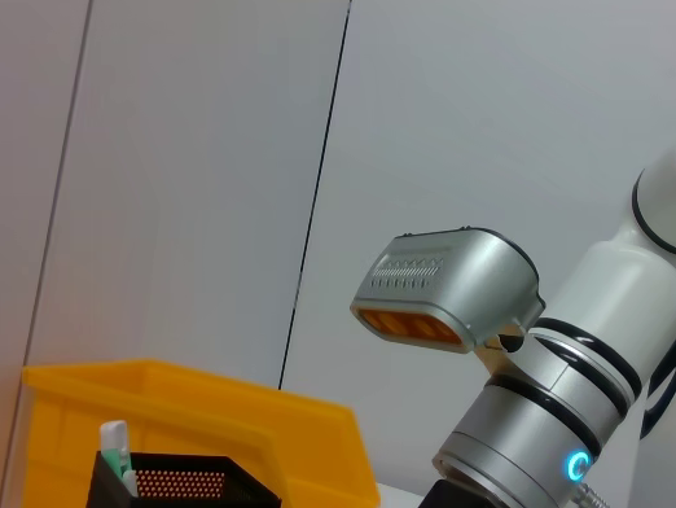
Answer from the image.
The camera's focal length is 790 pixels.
[request] For this image, is the spot at pixel (411, 33) less than 200 cm away from the camera? Format: JSON
[reply] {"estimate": true}
[request] depth of the spot at pixel (412, 49)
[centimetres] Format: JSON
[reply] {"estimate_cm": 93.1}
[request] Give me the range from the camera to the spot at pixel (219, 270). [centimetres] Format: JSON
[reply] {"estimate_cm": 78.7}
[request] distance camera the spot at pixel (509, 16)
[centimetres] Format: JSON
[reply] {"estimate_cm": 89.7}
